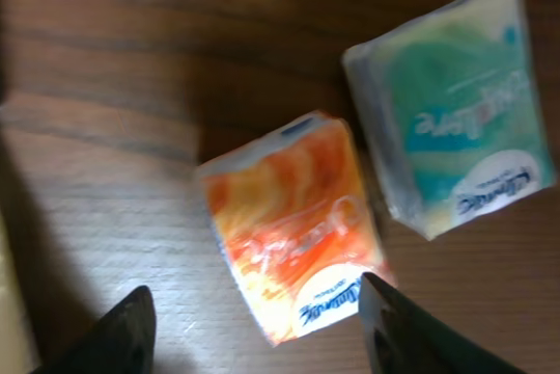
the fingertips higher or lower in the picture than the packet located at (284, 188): lower
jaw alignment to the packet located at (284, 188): right by 1.2 centimetres and up by 2.8 centimetres
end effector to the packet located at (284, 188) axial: 2.1 centimetres
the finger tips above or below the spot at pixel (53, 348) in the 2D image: above
